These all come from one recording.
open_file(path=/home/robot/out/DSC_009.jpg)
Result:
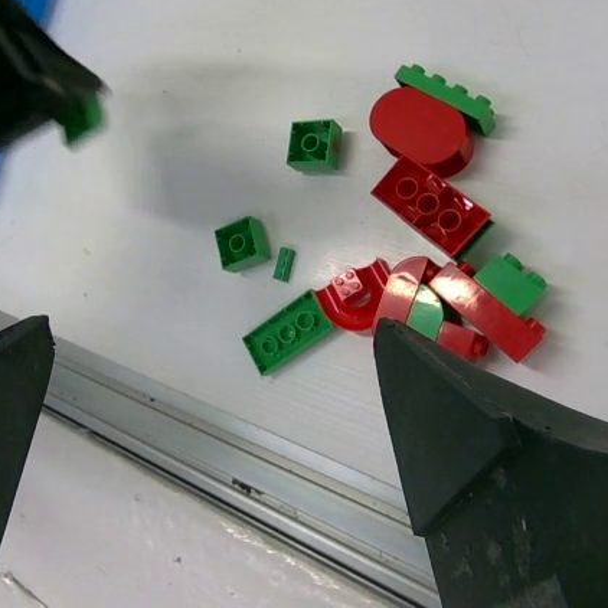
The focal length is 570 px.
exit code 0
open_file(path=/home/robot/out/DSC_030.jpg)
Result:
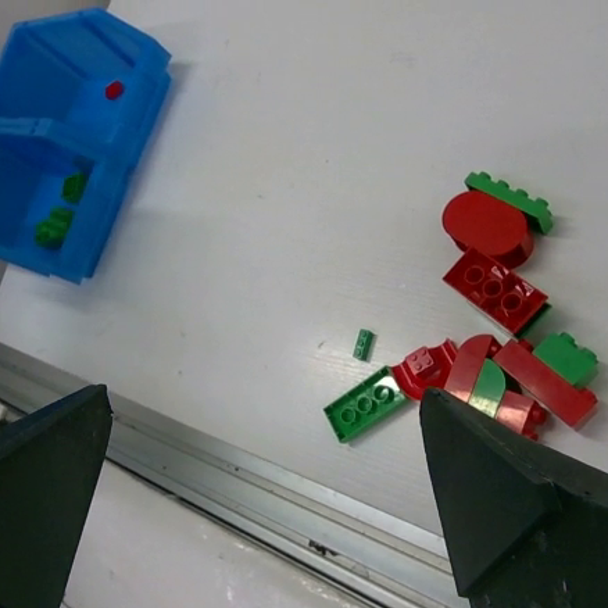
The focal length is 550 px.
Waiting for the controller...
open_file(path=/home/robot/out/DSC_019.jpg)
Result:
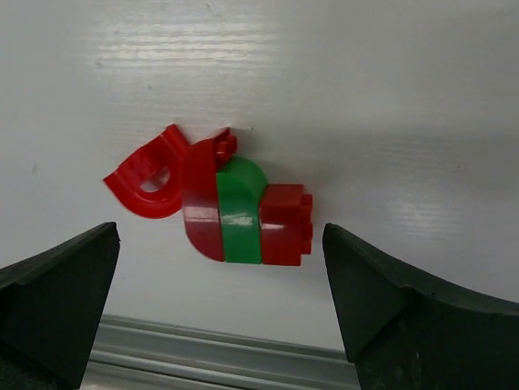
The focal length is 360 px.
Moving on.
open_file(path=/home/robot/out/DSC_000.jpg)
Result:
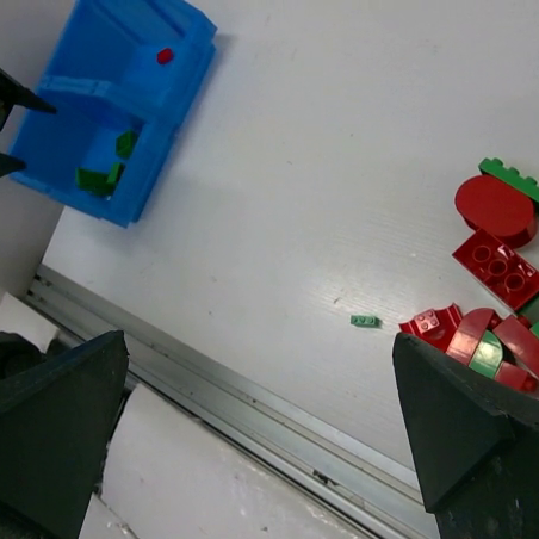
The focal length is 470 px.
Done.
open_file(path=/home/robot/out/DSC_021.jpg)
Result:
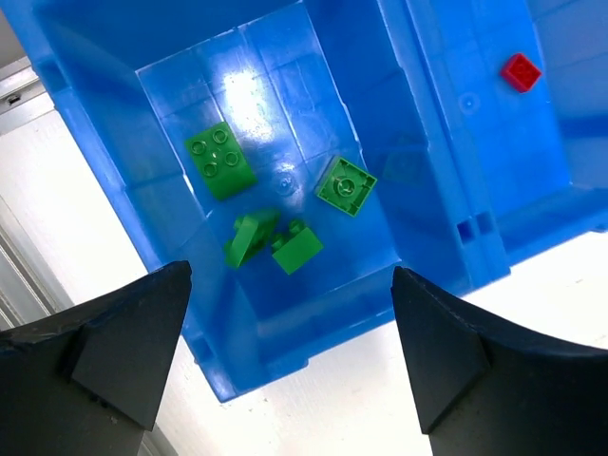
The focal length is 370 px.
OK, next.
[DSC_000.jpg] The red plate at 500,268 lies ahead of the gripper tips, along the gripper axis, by 149mm.
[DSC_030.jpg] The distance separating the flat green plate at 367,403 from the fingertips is 284mm.
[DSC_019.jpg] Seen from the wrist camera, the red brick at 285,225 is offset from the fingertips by 30mm right.
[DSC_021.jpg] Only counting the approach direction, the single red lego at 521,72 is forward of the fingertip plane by 181mm.
